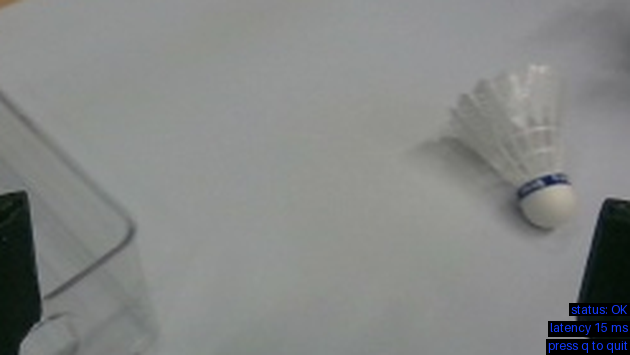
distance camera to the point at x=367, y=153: 33.4 centimetres
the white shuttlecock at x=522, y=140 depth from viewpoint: 29.8 centimetres
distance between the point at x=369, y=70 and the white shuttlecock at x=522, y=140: 12.9 centimetres
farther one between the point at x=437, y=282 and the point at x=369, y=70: the point at x=369, y=70
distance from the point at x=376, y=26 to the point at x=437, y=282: 22.9 centimetres
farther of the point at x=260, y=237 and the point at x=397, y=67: the point at x=397, y=67
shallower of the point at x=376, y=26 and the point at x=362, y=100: the point at x=362, y=100
